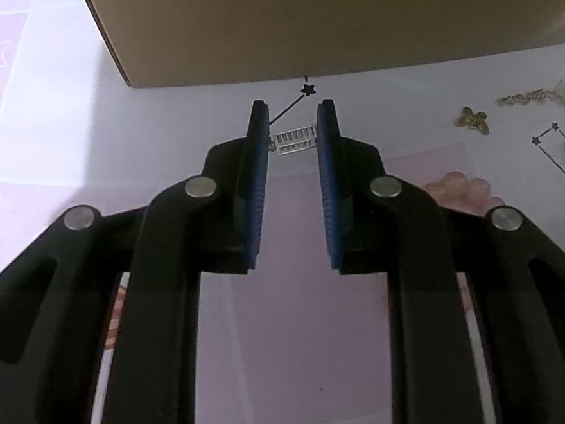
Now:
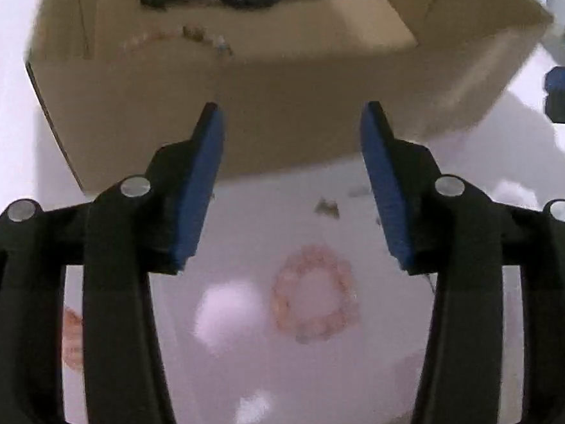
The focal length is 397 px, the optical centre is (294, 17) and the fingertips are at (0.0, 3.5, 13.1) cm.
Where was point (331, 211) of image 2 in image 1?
[477, 124]
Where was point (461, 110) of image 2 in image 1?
out of view
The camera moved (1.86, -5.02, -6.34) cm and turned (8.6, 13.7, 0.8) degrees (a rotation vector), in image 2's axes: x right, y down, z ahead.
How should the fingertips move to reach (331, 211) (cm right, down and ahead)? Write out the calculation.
In image 1: (477, 124)
Lens distortion: too large to triangulate
Depth ≈ 21.7 cm
Right of the camera ≈ 2.2 cm
Down from the camera ≈ 11.6 cm
From the fingertips = (right, down, depth) - fingertips = (2.2, 11.6, 21.7) - (0.0, 3.5, 13.1) = (2.2, 8.1, 8.6) cm
Would closing now pinch that exact spot? no
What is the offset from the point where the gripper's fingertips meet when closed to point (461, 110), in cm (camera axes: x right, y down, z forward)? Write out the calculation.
In image 1: out of view, so can't triangulate
Depth ≈ 26.0 cm
Right of the camera ≈ 12.0 cm
Down from the camera ≈ 6.7 cm
From the fingertips = (right, down, depth) - fingertips = (12.0, 6.7, 26.0) - (0.0, 3.5, 13.1) = (12.0, 3.2, 12.9) cm
Would closing now pinch that exact spot? no
